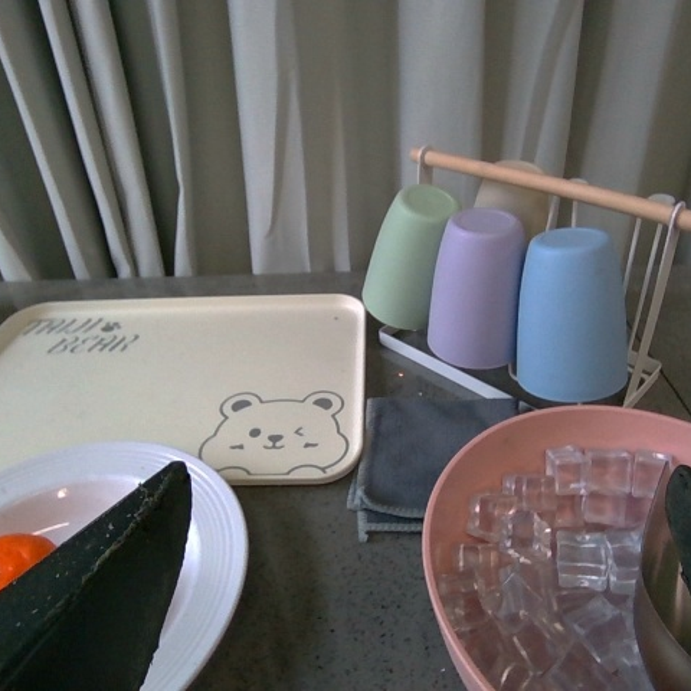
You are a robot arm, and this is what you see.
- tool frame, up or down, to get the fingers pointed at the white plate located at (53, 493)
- Down.
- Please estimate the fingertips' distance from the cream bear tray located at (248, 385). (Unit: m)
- Approximately 0.426 meters.
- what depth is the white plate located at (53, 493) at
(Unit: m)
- Approximately 0.372 meters.
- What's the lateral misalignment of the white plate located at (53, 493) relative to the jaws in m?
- Left by 0.223 meters.
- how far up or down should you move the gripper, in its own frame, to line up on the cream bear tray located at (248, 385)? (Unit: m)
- Down by 0.210 meters.
